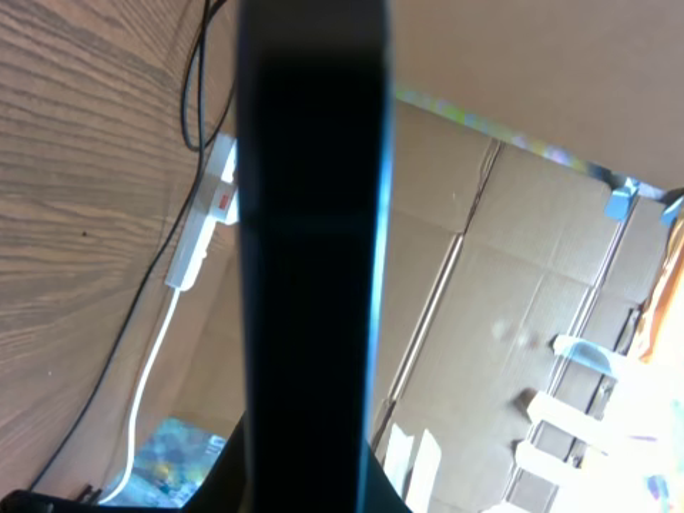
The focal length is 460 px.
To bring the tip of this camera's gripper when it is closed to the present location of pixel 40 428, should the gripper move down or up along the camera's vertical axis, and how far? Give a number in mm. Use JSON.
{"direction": "down", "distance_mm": 113}

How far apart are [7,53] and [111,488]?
687 millimetres

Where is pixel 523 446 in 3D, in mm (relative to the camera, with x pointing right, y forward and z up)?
(394, 1036, -415)

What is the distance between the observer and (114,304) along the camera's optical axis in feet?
1.432

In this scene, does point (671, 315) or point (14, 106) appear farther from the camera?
point (671, 315)

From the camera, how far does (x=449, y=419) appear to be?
1030 millimetres

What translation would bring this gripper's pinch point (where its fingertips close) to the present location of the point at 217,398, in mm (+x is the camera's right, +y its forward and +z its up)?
(-269, 915, -281)

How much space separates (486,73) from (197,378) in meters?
0.829

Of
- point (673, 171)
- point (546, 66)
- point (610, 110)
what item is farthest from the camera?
point (673, 171)

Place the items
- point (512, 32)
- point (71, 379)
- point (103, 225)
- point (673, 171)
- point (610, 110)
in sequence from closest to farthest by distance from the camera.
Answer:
point (103, 225) → point (71, 379) → point (512, 32) → point (610, 110) → point (673, 171)

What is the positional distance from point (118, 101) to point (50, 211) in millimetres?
91

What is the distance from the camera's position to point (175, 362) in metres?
0.840

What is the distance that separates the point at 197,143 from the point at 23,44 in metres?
0.298

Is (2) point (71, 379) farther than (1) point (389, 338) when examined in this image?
No

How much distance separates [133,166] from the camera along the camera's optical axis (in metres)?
0.370

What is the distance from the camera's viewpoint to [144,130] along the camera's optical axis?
0.367 m

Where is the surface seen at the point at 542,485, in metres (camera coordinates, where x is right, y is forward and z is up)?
(0.437, 1.044, -0.502)

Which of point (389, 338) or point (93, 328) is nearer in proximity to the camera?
point (93, 328)

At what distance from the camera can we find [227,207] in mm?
558

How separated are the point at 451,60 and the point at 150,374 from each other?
0.681m

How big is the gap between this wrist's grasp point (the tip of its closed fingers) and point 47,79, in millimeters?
240

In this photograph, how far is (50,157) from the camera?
10.20 inches

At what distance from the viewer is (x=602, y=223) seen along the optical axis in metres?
1.020

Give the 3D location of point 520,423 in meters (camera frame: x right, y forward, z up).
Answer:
(0.388, 1.036, -0.365)

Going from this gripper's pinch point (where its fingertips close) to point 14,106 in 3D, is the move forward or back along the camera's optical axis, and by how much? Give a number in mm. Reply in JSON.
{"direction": "forward", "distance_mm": 122}

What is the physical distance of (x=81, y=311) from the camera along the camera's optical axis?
0.373 m

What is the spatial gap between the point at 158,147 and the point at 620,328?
1.017 meters
